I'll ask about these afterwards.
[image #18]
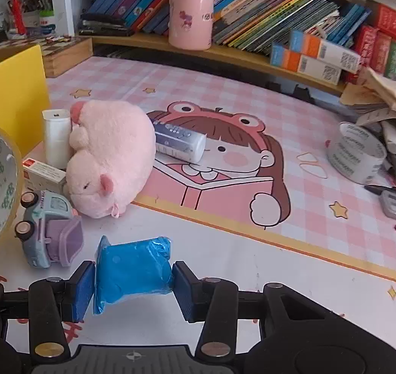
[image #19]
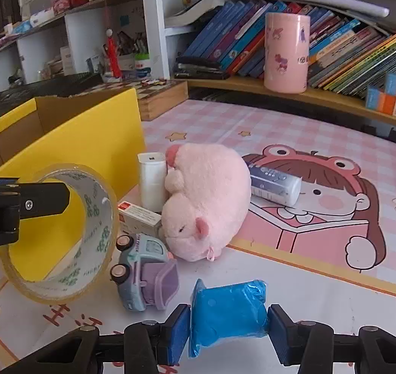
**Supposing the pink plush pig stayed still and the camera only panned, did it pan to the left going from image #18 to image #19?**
Yes.

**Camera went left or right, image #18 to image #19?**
Left.

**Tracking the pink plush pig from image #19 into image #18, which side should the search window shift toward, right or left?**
Left.

